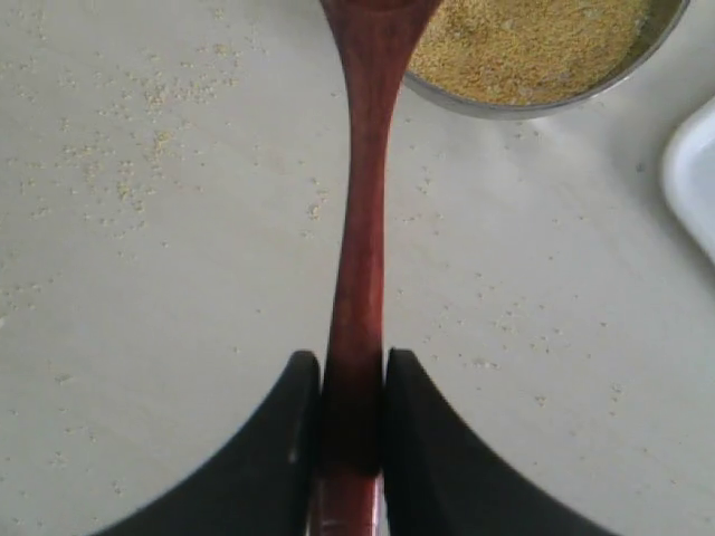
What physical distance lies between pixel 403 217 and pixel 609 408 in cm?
13.7

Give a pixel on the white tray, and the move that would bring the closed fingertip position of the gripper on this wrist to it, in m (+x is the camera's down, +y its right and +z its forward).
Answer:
[695, 180], offset (-0.063, 0.165, 0.149)

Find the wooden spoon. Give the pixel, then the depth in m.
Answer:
[360,223], 0.110 m

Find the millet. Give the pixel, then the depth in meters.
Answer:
[525, 46], 0.233 meters

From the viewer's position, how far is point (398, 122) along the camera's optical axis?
0.28m

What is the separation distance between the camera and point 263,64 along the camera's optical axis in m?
0.28

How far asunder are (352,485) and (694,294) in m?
0.24

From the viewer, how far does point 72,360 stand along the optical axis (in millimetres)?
284

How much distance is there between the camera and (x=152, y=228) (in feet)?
0.93

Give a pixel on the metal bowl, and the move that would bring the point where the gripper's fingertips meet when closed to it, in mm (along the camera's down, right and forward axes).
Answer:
(525, 109), offset (-85, 67, 96)

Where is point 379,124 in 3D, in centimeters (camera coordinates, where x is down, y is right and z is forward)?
(-2.6, 0.5, 11.7)

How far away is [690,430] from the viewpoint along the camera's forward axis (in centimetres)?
27.0

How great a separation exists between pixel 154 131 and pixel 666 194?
0.25 meters

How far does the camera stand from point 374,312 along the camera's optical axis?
107 millimetres

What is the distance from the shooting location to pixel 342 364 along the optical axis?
0.10 m

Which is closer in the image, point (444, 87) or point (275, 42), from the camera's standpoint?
point (444, 87)

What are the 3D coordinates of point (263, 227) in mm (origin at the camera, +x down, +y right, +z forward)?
(-9, -47, 280)

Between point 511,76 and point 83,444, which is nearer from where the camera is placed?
point 511,76

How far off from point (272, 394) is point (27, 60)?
27.4cm

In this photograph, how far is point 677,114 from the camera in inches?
10.73

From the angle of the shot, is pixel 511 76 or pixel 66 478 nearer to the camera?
pixel 511 76
